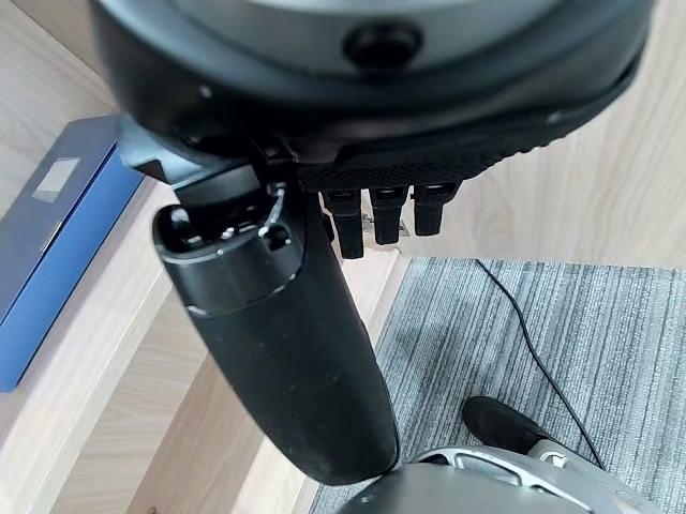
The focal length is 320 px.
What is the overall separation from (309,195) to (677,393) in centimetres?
63.0

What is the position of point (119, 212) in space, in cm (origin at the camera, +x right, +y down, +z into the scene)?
(-23.1, -5.8, 34.1)

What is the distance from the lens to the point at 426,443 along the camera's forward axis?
0.558m

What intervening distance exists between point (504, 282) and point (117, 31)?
65.0cm

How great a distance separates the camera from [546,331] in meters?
0.543

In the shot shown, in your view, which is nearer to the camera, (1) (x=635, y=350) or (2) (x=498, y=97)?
(2) (x=498, y=97)

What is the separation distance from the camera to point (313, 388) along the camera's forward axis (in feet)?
0.260

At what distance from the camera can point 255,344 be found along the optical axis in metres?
0.070

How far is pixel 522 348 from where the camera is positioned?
549mm

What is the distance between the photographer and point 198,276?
0.061 meters

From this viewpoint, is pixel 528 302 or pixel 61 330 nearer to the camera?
pixel 61 330

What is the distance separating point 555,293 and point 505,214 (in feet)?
0.766

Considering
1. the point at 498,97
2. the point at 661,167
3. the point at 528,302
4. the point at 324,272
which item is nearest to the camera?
the point at 498,97

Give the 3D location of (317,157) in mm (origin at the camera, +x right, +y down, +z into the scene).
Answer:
(-4, -20, 59)

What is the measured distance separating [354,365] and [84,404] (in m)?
0.277

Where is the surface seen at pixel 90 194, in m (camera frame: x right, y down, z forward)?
(-0.244, -0.072, 0.318)

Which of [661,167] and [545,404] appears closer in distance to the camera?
[661,167]

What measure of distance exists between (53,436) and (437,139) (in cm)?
35.4

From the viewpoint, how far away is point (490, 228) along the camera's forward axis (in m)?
0.476

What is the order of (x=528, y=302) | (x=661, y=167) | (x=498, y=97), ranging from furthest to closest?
1. (x=528, y=302)
2. (x=661, y=167)
3. (x=498, y=97)

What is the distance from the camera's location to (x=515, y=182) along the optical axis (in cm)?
35.2

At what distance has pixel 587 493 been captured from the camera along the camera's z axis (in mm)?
151

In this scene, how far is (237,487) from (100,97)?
0.652 m
